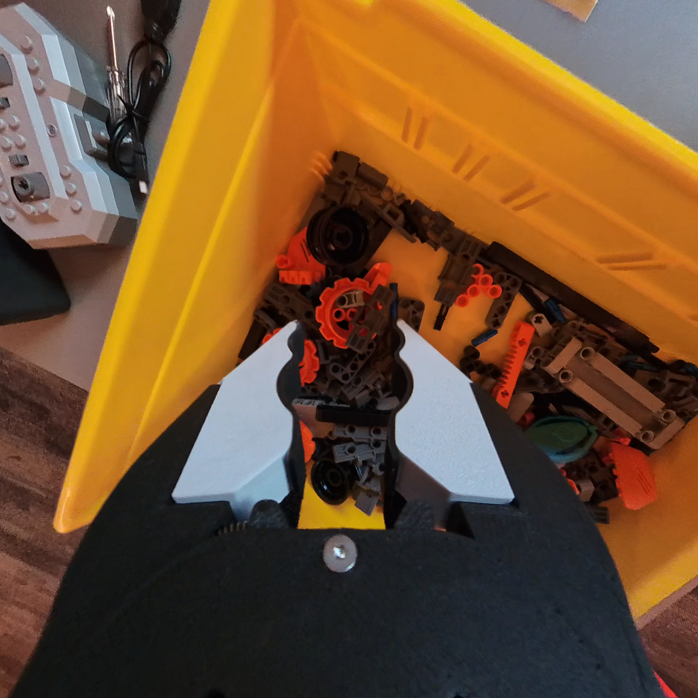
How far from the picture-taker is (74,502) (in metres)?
0.119

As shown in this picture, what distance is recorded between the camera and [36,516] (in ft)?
4.238

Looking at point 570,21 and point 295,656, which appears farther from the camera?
point 570,21

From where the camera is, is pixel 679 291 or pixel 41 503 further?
pixel 41 503

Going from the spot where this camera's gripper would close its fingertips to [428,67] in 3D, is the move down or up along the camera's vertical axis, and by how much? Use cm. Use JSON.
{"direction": "up", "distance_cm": 6.1}

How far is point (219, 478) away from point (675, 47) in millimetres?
260

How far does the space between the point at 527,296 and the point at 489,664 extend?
6.65 inches

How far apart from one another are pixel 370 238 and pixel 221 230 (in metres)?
0.074

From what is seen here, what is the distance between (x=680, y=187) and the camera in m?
0.072

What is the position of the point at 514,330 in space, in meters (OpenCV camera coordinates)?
(0.100, -0.011, 0.177)

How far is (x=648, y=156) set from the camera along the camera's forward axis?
69 mm

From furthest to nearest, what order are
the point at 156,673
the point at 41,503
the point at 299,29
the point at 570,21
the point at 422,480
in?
the point at 41,503
the point at 570,21
the point at 299,29
the point at 422,480
the point at 156,673

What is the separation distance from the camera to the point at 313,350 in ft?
0.578

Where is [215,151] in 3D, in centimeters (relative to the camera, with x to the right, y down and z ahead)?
(-4.0, -5.9, 8.8)

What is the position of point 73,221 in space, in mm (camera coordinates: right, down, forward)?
(-147, -68, 156)

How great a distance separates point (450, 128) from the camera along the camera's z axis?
0.314 feet

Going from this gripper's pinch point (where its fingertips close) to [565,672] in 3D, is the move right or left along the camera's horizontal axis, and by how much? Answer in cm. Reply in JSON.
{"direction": "right", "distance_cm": 2.9}

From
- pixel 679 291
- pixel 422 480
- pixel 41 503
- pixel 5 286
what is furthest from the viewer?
pixel 41 503

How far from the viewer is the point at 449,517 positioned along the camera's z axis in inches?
2.53

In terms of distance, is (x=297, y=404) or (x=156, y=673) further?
(x=297, y=404)

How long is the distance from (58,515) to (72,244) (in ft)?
0.457

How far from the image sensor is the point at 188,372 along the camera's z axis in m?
0.145

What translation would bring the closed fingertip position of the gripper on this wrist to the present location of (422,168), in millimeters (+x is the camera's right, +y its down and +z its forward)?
(32, -64, -25)

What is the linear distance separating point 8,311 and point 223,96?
0.193m

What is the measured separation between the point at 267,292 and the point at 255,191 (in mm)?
60

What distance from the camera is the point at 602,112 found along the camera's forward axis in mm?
66

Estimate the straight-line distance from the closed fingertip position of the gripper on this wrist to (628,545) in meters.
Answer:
0.215
